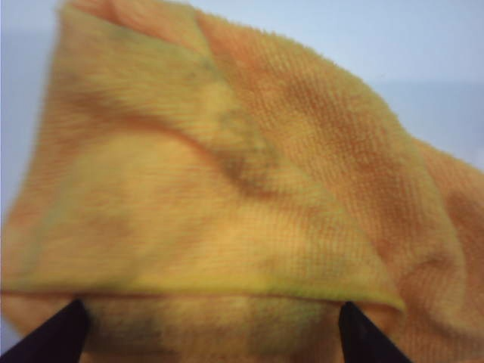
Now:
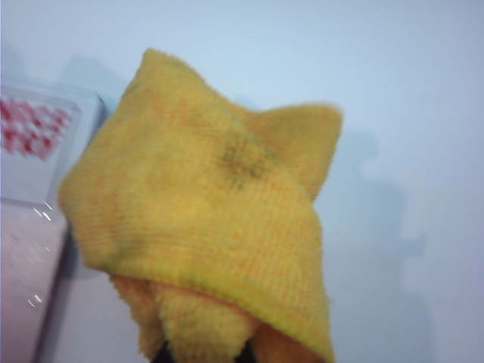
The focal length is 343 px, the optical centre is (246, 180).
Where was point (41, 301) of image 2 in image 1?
out of view
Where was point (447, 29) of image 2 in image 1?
out of view
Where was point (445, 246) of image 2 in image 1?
out of view
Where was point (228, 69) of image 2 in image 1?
out of view
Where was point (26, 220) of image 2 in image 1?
out of view
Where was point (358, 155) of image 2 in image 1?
out of view
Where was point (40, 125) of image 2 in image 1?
out of view
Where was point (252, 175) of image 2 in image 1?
moved
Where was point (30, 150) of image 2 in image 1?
out of view
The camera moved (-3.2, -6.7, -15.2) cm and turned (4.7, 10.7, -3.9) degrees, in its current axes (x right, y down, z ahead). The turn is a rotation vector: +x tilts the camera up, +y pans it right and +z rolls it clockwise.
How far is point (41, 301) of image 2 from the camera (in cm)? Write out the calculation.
Match in image 1: out of view, so can't triangulate
Estimated depth ≈ 23.0 cm
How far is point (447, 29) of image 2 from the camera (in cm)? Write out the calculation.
Match in image 1: out of view, so can't triangulate
Estimated depth ≈ 33.3 cm
